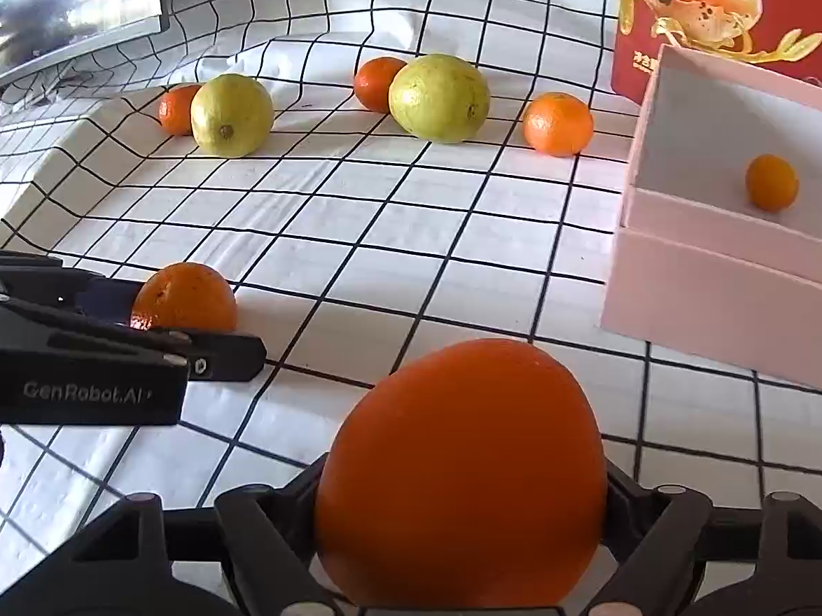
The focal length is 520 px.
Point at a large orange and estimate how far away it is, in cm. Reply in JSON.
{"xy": [465, 481], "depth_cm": 9.2}
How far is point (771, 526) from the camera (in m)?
0.073
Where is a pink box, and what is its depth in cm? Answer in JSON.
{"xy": [714, 276], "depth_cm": 16.6}
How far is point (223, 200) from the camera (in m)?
0.293
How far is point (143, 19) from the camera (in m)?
0.329
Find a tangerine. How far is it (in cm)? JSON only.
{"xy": [559, 124], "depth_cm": 28.1}
